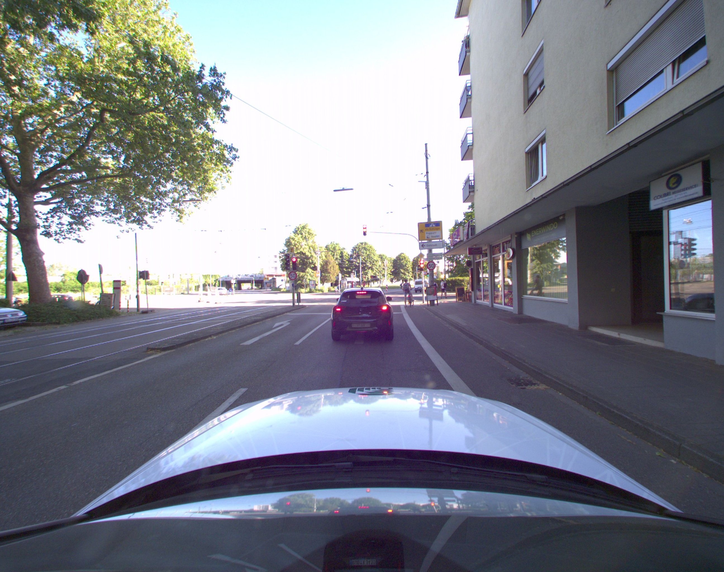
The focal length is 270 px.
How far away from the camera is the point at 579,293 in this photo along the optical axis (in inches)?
278

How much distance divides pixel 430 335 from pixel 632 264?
18.3ft

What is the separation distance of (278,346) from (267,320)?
5.53 meters

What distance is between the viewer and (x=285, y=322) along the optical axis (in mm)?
10981

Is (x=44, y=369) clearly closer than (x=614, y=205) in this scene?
Yes

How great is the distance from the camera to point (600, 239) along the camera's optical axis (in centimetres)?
698

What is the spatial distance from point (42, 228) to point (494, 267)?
23.8 m

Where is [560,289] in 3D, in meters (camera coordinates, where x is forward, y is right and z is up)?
(8.99, 6.42, -0.18)

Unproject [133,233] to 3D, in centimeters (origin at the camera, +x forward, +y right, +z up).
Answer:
(1926, -1656, 354)

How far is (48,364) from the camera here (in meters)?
5.45

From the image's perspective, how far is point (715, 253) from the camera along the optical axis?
3993 mm

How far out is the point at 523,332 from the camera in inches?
278

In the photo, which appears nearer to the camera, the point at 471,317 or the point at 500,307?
the point at 471,317

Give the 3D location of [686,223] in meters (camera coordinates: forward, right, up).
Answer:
(4.92, 5.80, 1.09)

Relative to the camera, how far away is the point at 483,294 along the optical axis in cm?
1524

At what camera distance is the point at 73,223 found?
724 inches

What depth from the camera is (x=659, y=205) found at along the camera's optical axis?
15.7ft

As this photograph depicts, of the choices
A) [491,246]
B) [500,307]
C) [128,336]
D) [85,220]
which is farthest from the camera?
[85,220]

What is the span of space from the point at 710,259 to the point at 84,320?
2268 cm

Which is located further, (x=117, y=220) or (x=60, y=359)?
(x=117, y=220)

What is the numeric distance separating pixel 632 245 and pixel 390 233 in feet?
49.1

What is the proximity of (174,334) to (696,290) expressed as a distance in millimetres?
12388

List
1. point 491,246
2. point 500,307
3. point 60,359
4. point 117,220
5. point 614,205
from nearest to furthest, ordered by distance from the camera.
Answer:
point 60,359 < point 614,205 < point 500,307 < point 491,246 < point 117,220
